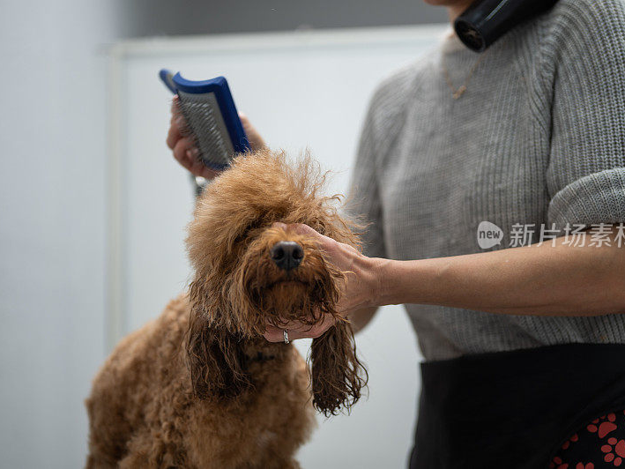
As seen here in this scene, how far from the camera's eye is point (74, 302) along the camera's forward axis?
1464 mm

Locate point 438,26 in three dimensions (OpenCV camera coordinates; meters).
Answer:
(0.46, -0.76, 2.00)

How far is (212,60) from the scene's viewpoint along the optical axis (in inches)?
75.2

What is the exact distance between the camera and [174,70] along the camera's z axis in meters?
1.89

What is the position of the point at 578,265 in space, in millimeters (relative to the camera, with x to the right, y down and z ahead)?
(371, 44, 759)

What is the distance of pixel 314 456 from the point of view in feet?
5.76

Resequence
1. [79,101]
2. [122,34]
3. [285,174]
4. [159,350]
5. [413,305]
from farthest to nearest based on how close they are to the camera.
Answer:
[122,34]
[79,101]
[413,305]
[159,350]
[285,174]

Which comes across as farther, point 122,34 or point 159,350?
point 122,34

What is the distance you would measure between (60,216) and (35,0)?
494 mm

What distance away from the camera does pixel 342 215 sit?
0.84 m

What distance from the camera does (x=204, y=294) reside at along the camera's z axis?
741mm

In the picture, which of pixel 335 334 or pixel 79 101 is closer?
pixel 335 334

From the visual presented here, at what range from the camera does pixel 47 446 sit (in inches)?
48.0

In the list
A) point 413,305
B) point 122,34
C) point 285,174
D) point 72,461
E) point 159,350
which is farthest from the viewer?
point 122,34

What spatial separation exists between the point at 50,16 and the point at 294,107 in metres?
0.86

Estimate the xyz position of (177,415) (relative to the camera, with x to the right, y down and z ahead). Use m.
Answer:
(-0.20, 0.27, 0.82)

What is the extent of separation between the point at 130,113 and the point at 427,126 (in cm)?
111

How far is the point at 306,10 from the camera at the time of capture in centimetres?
265

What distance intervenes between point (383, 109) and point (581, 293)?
63 centimetres

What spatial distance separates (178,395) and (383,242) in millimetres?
585

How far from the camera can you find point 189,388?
82 centimetres

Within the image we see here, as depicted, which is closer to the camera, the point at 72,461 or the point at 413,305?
the point at 413,305

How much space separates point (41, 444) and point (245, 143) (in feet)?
2.84
